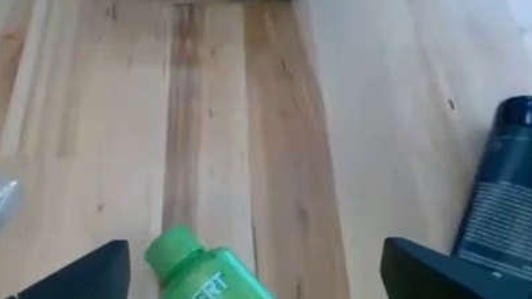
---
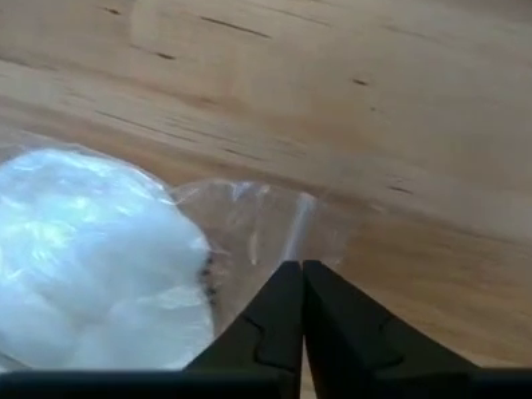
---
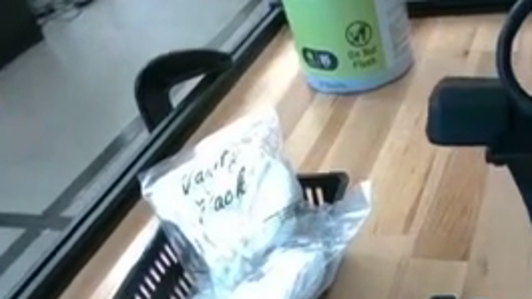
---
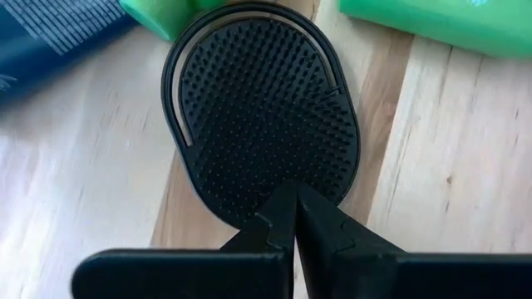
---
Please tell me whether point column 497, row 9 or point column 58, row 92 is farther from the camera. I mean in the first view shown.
Farther: point column 497, row 9
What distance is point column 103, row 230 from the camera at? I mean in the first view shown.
It's 20 cm away.
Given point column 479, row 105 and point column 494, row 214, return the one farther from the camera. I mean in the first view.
Point column 479, row 105, it's more distant.
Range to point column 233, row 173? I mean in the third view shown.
40 cm.
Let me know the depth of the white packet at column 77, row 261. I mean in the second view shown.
Somewhere near 12 cm.
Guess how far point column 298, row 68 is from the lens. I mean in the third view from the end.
Somewhere near 12 cm.
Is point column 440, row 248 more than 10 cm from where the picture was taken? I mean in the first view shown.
yes
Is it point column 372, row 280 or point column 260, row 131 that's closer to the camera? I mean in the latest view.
Point column 372, row 280 sits closer.
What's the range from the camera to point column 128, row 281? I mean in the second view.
12 cm from the camera.
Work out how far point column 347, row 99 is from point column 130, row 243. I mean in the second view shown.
It's about 7 cm.
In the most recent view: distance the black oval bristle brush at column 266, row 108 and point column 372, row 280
I'd say 8 cm.
